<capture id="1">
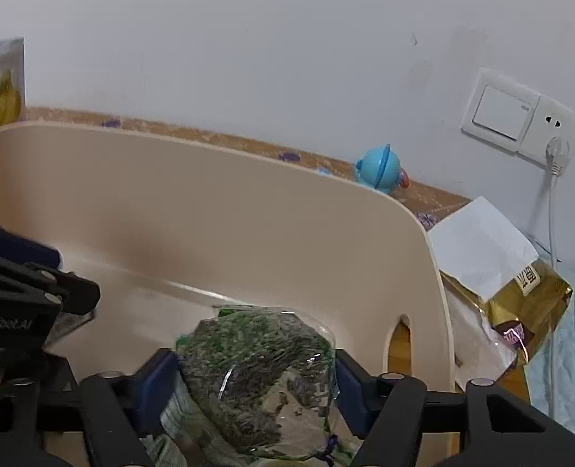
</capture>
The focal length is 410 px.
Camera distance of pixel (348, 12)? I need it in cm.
around 42.2 cm
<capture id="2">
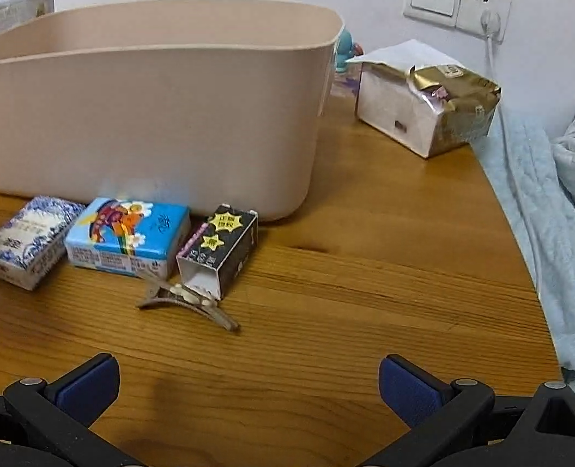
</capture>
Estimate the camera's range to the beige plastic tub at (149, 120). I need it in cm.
around 20.4 cm
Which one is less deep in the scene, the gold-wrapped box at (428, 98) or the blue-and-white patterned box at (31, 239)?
the blue-and-white patterned box
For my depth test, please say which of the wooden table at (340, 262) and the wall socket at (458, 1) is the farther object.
the wall socket
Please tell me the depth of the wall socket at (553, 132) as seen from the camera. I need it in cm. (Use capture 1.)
around 45.0 cm
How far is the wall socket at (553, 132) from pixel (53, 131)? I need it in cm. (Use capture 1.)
around 56.2 cm
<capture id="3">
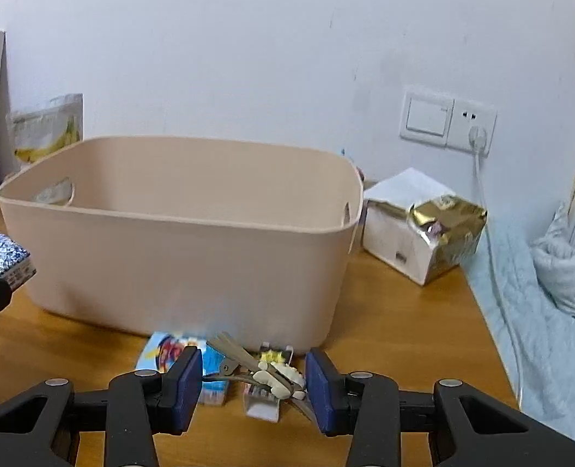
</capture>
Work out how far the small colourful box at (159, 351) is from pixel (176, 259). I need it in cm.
around 7.2 cm
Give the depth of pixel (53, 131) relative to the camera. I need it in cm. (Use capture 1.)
around 24.5 cm
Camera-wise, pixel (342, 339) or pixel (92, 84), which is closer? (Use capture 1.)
pixel (342, 339)
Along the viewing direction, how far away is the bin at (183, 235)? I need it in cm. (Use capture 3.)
around 24.9 cm
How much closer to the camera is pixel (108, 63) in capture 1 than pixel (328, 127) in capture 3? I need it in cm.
19.7 cm
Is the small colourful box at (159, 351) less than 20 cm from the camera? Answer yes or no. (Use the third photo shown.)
no
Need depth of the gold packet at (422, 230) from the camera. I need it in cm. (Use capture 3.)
around 41.9 cm
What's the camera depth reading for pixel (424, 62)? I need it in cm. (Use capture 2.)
around 38.8 cm
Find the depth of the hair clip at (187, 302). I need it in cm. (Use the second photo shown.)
around 19.9 cm
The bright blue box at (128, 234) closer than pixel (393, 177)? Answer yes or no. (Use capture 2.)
yes
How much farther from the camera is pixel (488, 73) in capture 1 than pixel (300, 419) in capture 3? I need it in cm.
17.1 cm
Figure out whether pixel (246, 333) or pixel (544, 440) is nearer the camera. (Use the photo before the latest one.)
pixel (544, 440)
